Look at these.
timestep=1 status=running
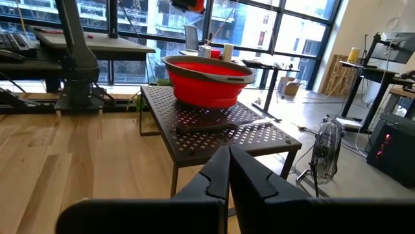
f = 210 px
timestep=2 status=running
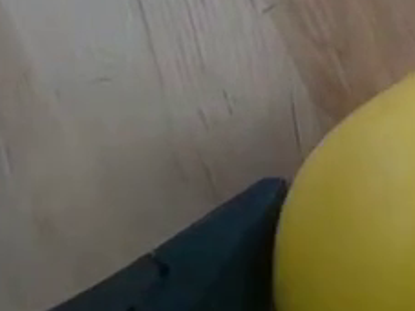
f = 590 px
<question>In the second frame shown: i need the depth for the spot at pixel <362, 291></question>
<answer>The distance between the lens and the spot at pixel <362, 291> is 78 mm.</answer>
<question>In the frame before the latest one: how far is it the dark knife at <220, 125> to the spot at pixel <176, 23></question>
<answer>A string stretched from the dark knife at <220, 125> to the spot at pixel <176, 23> would measure 3529 mm.</answer>
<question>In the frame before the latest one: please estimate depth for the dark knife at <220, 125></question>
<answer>Measured from the camera, the dark knife at <220, 125> is 350 mm away.</answer>
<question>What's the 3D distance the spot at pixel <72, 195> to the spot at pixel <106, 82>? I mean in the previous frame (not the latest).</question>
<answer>The real-world distance between the spot at pixel <72, 195> and the spot at pixel <106, 82> is approximately 3502 mm.</answer>
